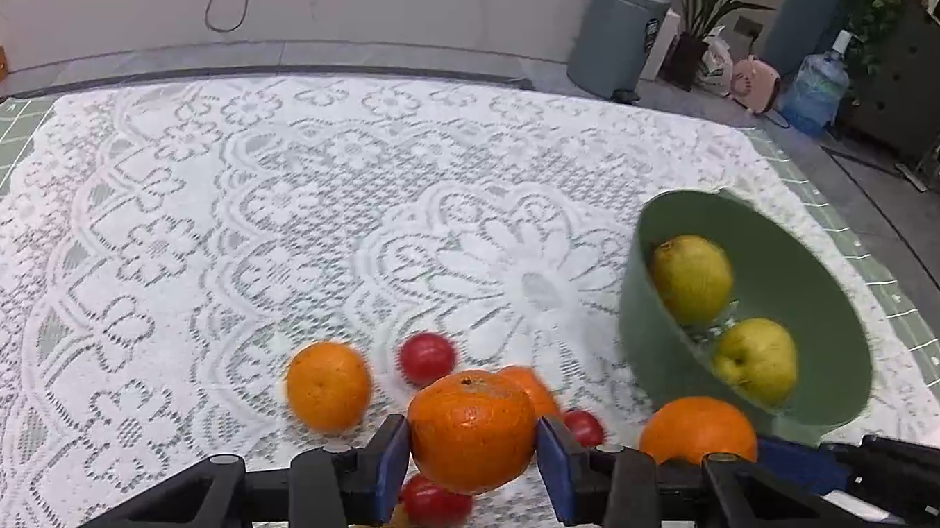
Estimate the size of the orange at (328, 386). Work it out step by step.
Actual size: about 4.6 cm
Edge pixels: (328, 341), (328, 432)
Size in the image = 432 - 341 = 91 px
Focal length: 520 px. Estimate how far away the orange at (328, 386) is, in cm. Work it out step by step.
Depth = focal length * actual size / size in the image = 520 * 4.6 / 91 = 26.3 cm
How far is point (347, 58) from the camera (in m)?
1.454
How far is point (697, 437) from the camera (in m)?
0.171
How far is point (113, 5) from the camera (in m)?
1.145
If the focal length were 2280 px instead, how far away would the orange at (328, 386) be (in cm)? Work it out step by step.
Depth = focal length * actual size / size in the image = 2280 * 4.6 / 91 = 115.3 cm
